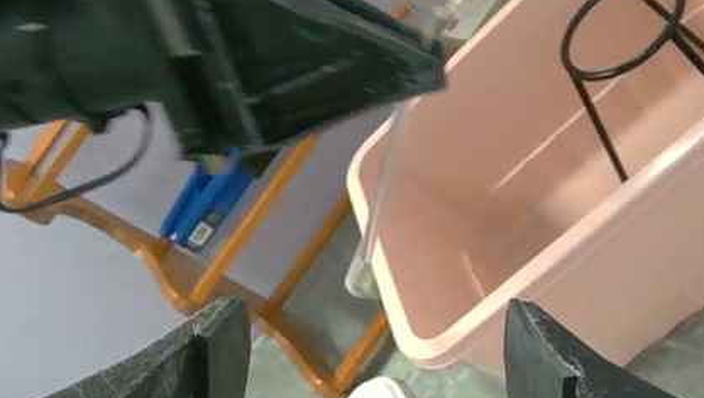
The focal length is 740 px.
- Need to know the nearer one: the surface at (310, 36) or the surface at (506, 195).
- The surface at (310, 36).
- Looking at this photo, what's the depth of the surface at (363, 356) in cm?
- 62.3 cm.
- Report the depth value at the surface at (386, 397). In cm, please.
- 58.4 cm.
